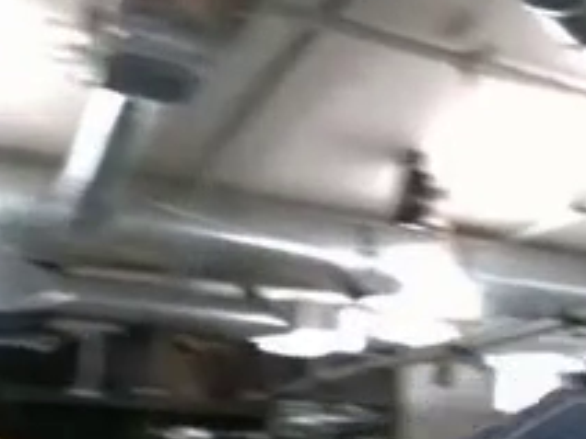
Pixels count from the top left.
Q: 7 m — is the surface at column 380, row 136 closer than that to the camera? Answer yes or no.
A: Yes
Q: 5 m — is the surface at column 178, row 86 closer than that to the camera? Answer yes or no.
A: Yes
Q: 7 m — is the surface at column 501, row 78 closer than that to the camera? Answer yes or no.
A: Yes
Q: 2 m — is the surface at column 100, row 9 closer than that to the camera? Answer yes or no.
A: No
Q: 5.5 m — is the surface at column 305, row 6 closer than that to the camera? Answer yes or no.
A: Yes
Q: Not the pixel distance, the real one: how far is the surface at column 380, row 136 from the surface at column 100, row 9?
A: 1.580 m
